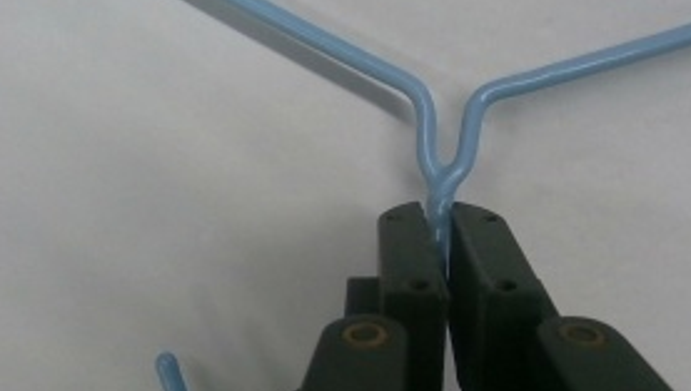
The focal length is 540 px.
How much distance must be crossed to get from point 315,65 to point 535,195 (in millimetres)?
59

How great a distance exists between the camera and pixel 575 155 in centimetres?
12.0

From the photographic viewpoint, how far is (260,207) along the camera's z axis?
13.0 cm

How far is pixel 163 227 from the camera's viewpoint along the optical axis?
5.24 inches

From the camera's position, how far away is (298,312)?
0.13 meters

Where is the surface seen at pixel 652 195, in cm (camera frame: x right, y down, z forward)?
(6.9, 0.0, 11.8)

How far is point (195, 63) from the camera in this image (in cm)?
13.3

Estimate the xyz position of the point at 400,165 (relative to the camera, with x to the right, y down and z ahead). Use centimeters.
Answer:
(1.3, -0.7, 12.6)

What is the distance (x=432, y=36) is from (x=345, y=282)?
0.06 meters

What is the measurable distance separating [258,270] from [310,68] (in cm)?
4.9

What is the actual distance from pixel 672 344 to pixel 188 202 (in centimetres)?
11.7

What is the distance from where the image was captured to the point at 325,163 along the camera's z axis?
0.421 feet

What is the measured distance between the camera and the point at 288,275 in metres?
0.13

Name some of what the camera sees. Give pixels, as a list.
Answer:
- hanger (607, 61)

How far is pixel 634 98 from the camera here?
0.12m
